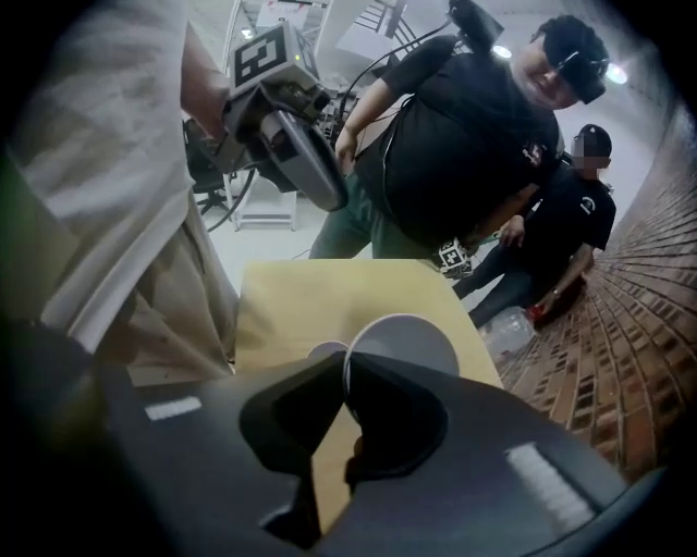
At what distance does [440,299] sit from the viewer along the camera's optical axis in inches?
17.73

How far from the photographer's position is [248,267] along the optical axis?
1.196ft

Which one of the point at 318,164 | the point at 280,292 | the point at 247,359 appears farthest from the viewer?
the point at 280,292

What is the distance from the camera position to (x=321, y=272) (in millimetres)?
409

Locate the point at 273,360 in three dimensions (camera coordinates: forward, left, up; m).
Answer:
(0.254, 0.131, -0.160)

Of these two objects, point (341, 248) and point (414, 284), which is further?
point (341, 248)

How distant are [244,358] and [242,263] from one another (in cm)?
125.5

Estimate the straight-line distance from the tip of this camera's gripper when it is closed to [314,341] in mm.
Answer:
214

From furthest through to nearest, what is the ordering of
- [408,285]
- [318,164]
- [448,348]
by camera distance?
[408,285]
[318,164]
[448,348]

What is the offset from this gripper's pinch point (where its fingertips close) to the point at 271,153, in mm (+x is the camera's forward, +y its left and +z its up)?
(14, 61, 157)

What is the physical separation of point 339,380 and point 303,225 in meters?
1.797

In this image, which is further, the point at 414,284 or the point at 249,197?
the point at 249,197

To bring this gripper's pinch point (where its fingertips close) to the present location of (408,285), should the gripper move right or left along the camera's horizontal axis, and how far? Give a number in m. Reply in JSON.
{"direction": "right", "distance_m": 0.182}

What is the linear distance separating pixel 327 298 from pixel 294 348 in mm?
130

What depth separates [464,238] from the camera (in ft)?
1.676

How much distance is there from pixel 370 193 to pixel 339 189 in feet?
1.360

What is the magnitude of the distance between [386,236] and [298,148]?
504 millimetres

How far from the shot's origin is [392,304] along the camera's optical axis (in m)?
0.398

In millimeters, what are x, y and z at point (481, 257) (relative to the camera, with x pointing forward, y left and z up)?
(2457, -2392, 236)

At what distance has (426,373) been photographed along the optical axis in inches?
2.53

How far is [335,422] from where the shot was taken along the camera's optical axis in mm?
211

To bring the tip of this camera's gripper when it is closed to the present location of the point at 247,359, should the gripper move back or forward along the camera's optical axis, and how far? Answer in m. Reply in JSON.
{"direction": "forward", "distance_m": 0.136}

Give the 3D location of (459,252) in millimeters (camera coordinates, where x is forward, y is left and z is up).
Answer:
(472, -360, 57)

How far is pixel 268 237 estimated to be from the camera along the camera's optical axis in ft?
4.925

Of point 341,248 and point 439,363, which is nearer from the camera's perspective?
point 439,363

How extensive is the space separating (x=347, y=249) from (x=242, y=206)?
4.497 feet

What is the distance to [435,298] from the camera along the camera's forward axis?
1.467ft
